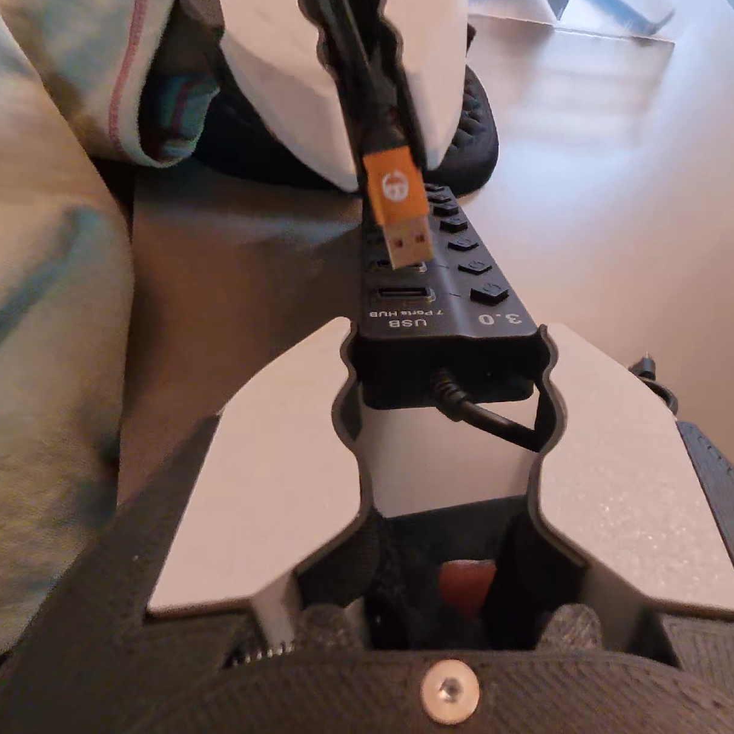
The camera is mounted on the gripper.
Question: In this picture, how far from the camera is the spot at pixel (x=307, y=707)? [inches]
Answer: The depth is 2.0 in.

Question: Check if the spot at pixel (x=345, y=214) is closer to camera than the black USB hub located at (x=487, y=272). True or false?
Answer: False

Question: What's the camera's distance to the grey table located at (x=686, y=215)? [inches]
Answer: Maybe 12.0 in.

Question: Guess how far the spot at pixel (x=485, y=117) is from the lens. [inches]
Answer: Depth: 11.5 in.

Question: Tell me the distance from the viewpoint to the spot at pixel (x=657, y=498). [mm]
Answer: It's roughly 70 mm from the lens.

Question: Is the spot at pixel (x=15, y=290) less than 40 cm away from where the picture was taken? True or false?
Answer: True

